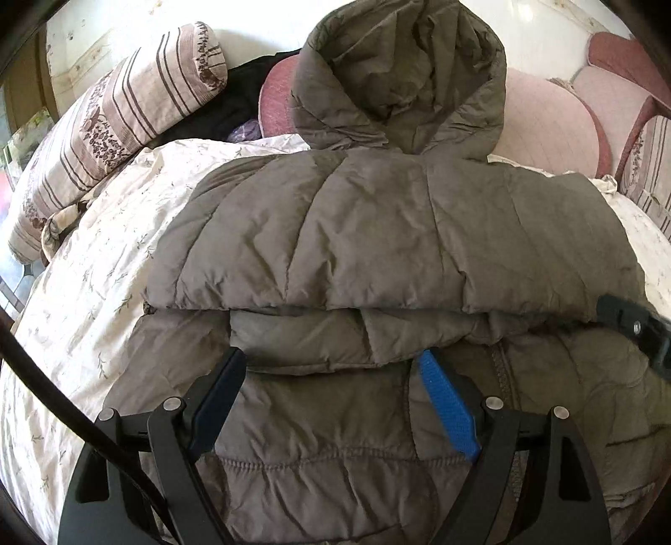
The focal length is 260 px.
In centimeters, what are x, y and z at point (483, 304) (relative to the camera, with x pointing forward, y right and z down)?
(11.5, 7.6, 1.2)

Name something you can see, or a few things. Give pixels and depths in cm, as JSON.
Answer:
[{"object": "hood", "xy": [399, 71], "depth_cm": 22.5}]

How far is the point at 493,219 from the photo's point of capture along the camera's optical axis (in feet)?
0.463

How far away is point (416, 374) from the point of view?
0.124 meters

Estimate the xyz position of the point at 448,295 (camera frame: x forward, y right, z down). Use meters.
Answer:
(0.116, 0.055, 0.007)

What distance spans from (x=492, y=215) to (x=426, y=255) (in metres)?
0.074

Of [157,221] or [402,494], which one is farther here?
[157,221]

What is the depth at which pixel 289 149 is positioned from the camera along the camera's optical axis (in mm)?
367

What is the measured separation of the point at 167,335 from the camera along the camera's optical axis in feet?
0.453

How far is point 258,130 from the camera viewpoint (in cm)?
42.3

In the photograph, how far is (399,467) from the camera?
92 mm

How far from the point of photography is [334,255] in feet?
0.420

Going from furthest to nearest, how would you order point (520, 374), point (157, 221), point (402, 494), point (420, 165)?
point (157, 221) → point (420, 165) → point (520, 374) → point (402, 494)

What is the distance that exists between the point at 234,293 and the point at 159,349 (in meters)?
0.068

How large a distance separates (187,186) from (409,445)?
419 millimetres

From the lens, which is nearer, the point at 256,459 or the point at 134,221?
the point at 256,459

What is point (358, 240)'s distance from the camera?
12.3 centimetres

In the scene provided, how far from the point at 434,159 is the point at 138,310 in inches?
12.34
